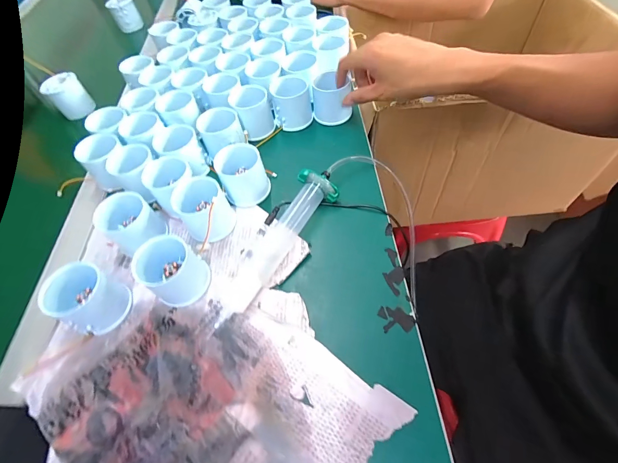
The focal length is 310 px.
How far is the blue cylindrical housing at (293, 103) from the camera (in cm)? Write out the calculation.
Endpoints: (290, 75), (290, 132)
Real size ≈ 7.9 cm
Size in the image = 132 - 75 = 57 px
Distance from the camera = focal length * real size / size in the image = 310 * 7.9 / 57 = 43.0 cm
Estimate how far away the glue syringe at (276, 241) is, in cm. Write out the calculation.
Endpoints: (328, 179), (214, 326)
Real size ≈ 19.2 cm
Size in the image = sqrt((328 - 214)^2 + (326 - 179)^2) = 186 px
Distance from the camera = focal length * real size / size in the image = 310 * 19.2 / 186 = 32.0 cm
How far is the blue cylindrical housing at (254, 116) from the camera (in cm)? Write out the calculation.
Endpoints: (238, 85), (266, 137)
Real size ≈ 8.1 cm
Size in the image = sqrt((266 - 238)^2 + (137 - 85)^2) = 59 px
Distance from the camera = focal length * real size / size in the image = 310 * 8.1 / 59 = 42.6 cm
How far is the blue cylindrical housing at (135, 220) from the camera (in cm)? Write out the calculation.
Endpoints: (104, 199), (148, 239)
Real size ≈ 6.5 cm
Size in the image = sqrt((148 - 104)^2 + (239 - 199)^2) = 59 px
Distance from the camera = focal length * real size / size in the image = 310 * 6.5 / 59 = 34.2 cm
